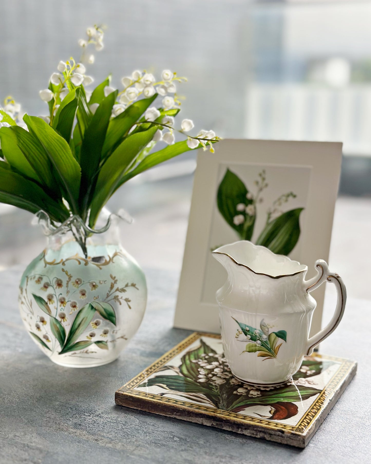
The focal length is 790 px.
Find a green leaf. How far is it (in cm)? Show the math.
Pixel: (94, 149)
Opposite edges: (83, 217), (110, 93)
Apparent size = sqrt((110 - 83)^2 + (217 - 93)^2) = 127 px
Actual size ≈ 11.5 cm
Depth = focal length * actual size / apparent size = 790 * 11.5 / 127 = 71.5 cm
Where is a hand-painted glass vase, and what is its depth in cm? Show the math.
Pixel: (83, 296)
Opposite edges: (80, 219), (80, 367)
Apparent size = 367 - 219 = 148 px
Actual size ≈ 13.6 cm
Depth = focal length * actual size / apparent size = 790 * 13.6 / 148 = 72.6 cm
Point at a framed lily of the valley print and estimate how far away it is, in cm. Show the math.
Pixel: (256, 214)
Opposite edges: (174, 324), (322, 142)
Apparent size = sqrt((322 - 174)^2 + (324 - 142)^2) = 235 px
Actual size ≈ 25.3 cm
Depth = focal length * actual size / apparent size = 790 * 25.3 / 235 = 85.1 cm
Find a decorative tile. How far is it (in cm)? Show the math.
Pixel: (234, 399)
Opposite edges: (120, 388), (335, 401)
Apparent size = sqrt((335 - 120)^2 + (401 - 388)^2) = 215 px
Actual size ≈ 18.6 cm
Depth = focal length * actual size / apparent size = 790 * 18.6 / 215 = 68.3 cm
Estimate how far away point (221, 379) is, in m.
0.707
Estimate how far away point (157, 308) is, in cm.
92.6
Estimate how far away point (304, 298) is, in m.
0.681
